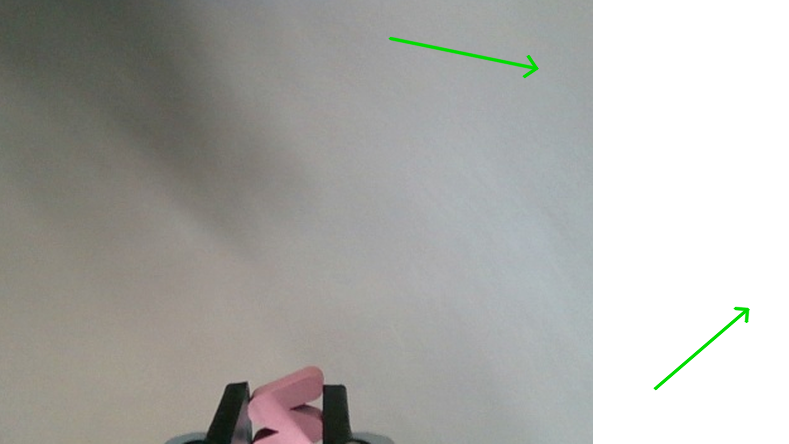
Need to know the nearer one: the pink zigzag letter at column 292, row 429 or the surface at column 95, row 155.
the pink zigzag letter at column 292, row 429

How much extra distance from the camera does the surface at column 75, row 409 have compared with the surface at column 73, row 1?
about 7.2 cm

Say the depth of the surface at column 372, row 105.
about 29.1 cm

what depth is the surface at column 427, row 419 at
about 34.0 cm

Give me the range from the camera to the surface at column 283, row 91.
about 29.4 cm

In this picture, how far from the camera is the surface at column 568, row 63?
about 27.5 cm

